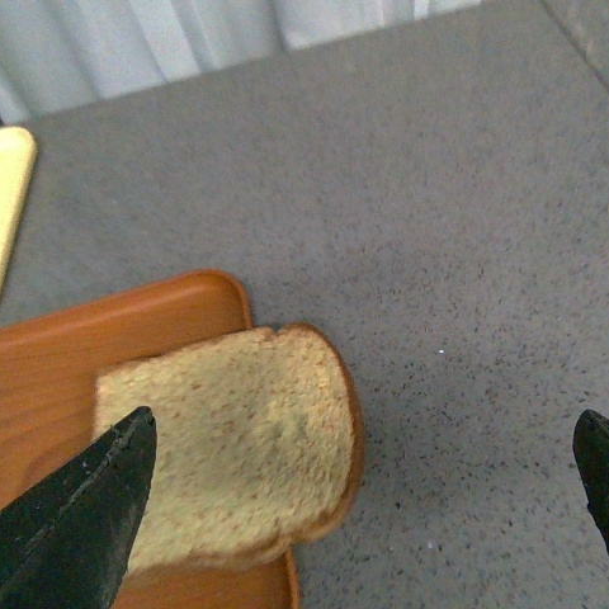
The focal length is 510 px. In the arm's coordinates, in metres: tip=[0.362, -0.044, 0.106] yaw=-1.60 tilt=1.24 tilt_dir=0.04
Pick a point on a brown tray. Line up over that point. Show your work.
Brown tray: pixel (6, 396)
Going straight down, the gripper lands at: (409, 598)
Gap right in the image ~ -0.237 m
Gap up in the image ~ 0.113 m
Image right, in the arm's axes = (cos(yaw), sin(yaw)) = (cos(-1.60), sin(-1.60)) = (-0.029, -1.000)
Image up, in the arm's axes = (-sin(yaw), cos(yaw)) = (1.000, -0.029)
Move = gap right * image right + gap up * image up = -0.237 * (-0.029, -1.000) + 0.113 * (1.000, -0.029) = (0.120, 0.234) m
Goal = tip + move = (0.362, -0.044) + (0.120, 0.234) = (0.482, 0.190) m
Distance to move = sqrt(0.120**2 + 0.234**2) = 0.263 m
Lined up before moving (within 0.02 m)? 0.263 >= 0.02, so no
